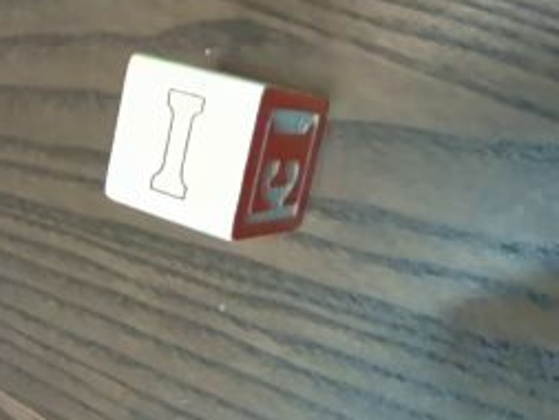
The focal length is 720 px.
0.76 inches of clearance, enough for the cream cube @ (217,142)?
no
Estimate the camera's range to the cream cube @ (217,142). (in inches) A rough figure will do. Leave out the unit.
5
